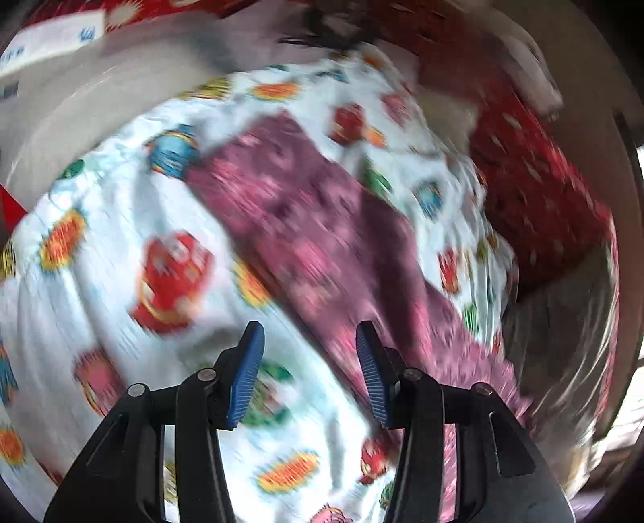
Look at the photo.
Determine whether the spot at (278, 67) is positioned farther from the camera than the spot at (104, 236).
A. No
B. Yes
B
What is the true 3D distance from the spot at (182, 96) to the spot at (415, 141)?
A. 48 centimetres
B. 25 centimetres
B
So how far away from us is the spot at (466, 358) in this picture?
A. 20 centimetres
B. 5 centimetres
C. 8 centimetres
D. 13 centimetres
A
